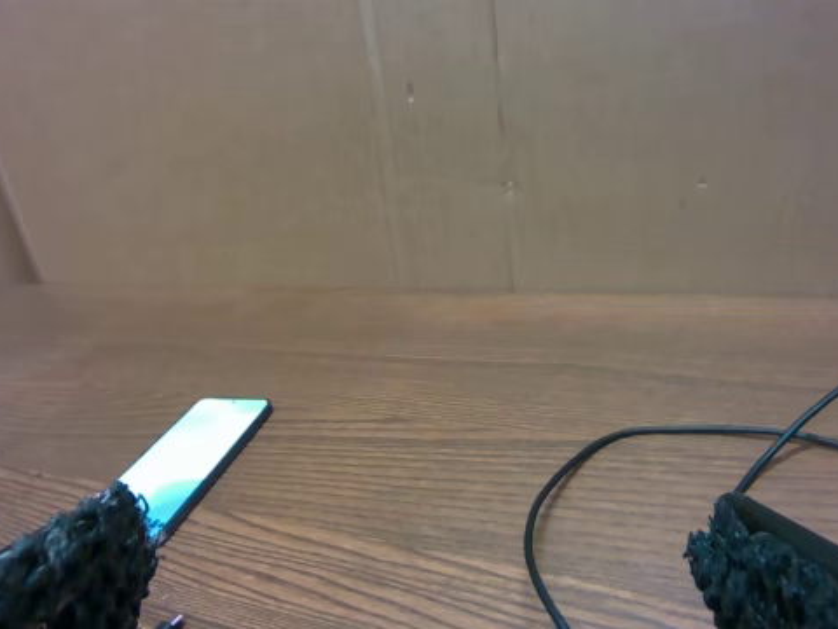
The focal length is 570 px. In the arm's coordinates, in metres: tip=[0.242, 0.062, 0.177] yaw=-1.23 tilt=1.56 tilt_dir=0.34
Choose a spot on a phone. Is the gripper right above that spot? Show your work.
Phone: at (171, 477)
Spot straight below the gripper: below the picture
Offset right in the picture ~ -0.219 m
Offset up in the picture ~ 0.248 m
Picture right, in the arm's axes = (cos(yaw), sin(yaw)) = (cos(-1.23), sin(-1.23)) = (0.334, -0.942)
Picture up, in the arm's axes = (-sin(yaw), cos(yaw)) = (0.942, 0.334)
Move = offset right * picture right + offset up * picture up = -0.219 * (0.334, -0.942) + 0.248 * (0.942, 0.334) = (0.160, 0.289) m
Goal = tip + move = (0.242, 0.062) + (0.160, 0.289) = (0.402, 0.351) m
Distance to move = sqrt(0.160**2 + 0.289**2) = 0.330 m
Lined up (within 0.02 m)? 0.330 >= 0.02, so no
